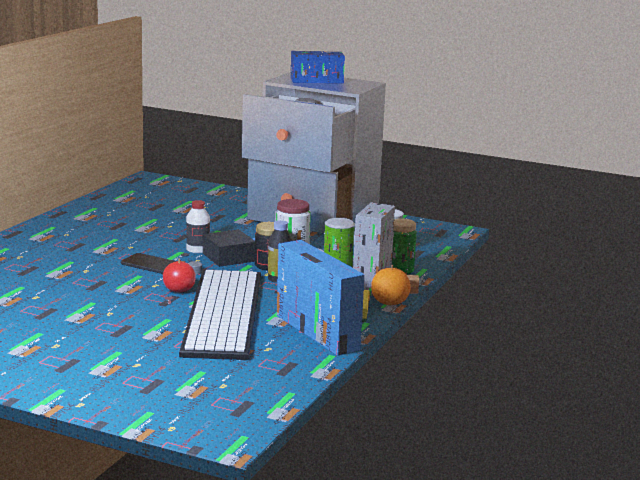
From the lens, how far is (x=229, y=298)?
244.8 cm

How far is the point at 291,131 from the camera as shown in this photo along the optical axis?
2.81m

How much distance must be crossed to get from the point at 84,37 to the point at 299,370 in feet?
4.17

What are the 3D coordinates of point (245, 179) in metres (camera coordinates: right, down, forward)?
(-0.406, -0.330, 6.430)

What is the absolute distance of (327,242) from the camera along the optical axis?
2615mm

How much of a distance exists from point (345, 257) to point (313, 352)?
41.2cm

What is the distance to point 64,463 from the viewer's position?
128.85 inches

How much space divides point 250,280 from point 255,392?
503 mm

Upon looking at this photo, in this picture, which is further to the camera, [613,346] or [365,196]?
[613,346]

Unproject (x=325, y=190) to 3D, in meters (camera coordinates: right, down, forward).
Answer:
(0.013, -0.120, 2.855)

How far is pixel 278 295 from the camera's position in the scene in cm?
239.4

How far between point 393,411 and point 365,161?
1.23 meters

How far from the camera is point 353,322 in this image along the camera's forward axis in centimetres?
223.7

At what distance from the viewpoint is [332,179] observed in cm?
283.8

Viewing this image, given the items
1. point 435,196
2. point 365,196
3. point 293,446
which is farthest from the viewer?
point 435,196

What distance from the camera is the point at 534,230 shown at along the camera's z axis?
5783 mm

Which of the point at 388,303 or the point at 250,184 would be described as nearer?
the point at 388,303
